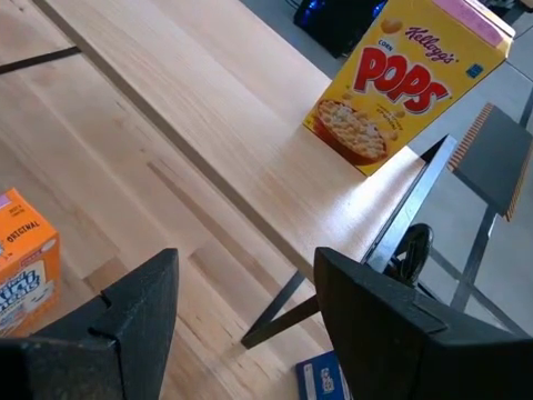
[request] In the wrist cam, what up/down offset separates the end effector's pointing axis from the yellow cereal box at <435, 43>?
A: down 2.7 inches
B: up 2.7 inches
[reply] B
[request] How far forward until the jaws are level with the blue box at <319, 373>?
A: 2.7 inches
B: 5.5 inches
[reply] B
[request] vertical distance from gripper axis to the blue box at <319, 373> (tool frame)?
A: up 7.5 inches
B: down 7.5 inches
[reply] B
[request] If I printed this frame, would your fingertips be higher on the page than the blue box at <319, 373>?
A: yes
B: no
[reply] A
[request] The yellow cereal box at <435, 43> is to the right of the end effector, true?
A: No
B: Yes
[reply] B
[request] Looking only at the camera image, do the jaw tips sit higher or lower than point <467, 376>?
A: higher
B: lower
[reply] A
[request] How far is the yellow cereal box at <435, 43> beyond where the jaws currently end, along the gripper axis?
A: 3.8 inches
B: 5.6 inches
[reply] B
